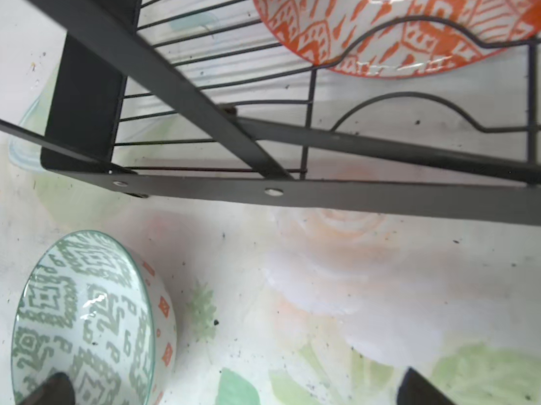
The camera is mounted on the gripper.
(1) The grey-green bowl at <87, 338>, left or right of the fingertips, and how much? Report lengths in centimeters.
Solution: My estimate is 10.0 centimeters to the left.
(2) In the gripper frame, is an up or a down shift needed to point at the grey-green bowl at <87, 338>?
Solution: The gripper should go down.
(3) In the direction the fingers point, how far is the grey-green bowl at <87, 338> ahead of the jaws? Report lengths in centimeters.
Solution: 10.6 centimeters or so.
